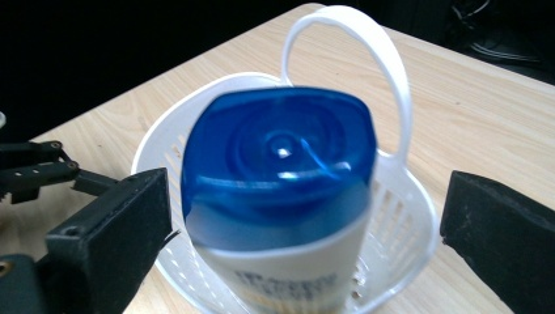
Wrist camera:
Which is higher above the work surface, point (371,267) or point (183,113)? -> point (183,113)
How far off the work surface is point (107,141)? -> approximately 0.0cm
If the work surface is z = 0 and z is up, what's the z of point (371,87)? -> approximately 0.0cm
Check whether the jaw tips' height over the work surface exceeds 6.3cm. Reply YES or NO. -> YES
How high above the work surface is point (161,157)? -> approximately 8.9cm
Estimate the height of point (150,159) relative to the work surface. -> approximately 9.5cm
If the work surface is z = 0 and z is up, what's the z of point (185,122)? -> approximately 9.2cm
